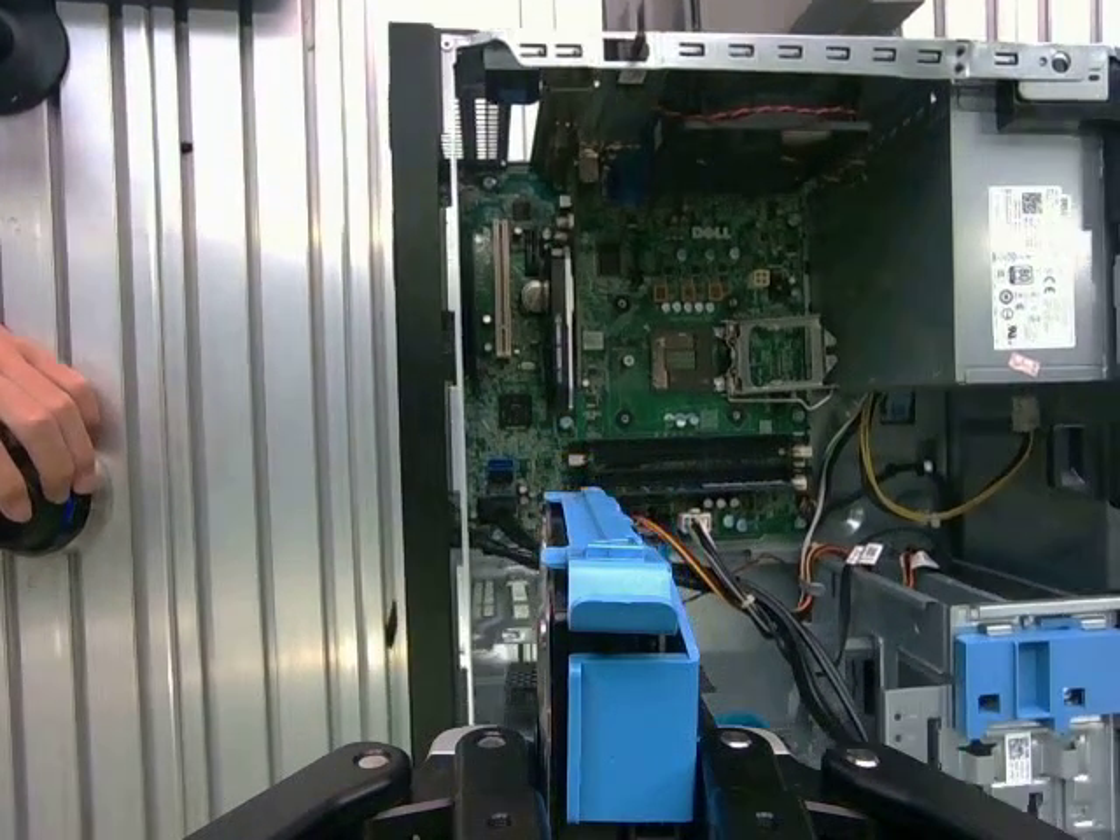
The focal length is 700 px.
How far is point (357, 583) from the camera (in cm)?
46.3
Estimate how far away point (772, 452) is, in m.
0.46
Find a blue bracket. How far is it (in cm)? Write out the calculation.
Position in the image: (632, 700)
Edges: (570, 661), (697, 649)
Apparent size = sqrt((697 - 570)^2 + (661 - 649)^2) = 128 px
Real size ≈ 2.0 cm
Depth = focal length * real size / apparent size = 700 * 2.0 / 128 = 10.9 cm
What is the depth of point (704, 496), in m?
0.45
